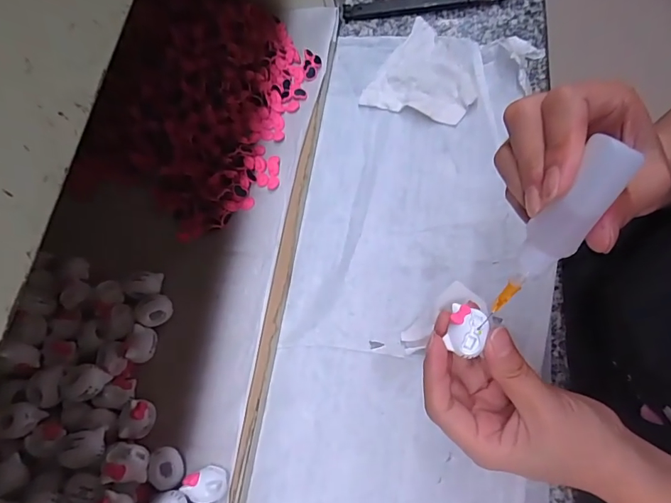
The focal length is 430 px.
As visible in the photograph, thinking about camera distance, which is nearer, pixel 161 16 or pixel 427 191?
pixel 427 191

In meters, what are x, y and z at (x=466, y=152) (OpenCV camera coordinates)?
(0.110, -0.082, 0.358)

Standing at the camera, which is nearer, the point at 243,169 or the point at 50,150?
the point at 50,150

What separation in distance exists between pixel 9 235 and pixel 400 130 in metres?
0.31

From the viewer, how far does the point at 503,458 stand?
0.679 ft

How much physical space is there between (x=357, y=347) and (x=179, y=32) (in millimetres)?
316

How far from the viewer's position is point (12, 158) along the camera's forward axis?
4.86 inches

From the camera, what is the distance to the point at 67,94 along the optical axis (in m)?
0.14

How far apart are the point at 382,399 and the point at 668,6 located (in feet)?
6.06

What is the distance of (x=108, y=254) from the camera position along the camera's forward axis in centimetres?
36.0

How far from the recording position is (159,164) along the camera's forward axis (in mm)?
376

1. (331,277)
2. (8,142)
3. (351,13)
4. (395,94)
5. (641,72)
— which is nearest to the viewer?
(8,142)

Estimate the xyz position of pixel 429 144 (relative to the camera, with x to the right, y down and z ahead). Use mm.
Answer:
(81, -90, 368)

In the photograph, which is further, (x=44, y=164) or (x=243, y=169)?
(x=243, y=169)

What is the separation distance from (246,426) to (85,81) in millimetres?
227

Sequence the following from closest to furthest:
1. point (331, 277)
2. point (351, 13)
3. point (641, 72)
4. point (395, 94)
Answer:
point (331, 277), point (395, 94), point (351, 13), point (641, 72)

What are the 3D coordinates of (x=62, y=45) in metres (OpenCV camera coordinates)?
(-0.077, -0.059, 0.137)

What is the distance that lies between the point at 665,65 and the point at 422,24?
5.080 ft

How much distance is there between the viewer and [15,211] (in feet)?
0.41

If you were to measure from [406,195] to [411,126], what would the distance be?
6.5cm

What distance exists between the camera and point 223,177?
359 millimetres

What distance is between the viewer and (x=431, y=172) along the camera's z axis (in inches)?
14.12

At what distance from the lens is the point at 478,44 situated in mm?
401
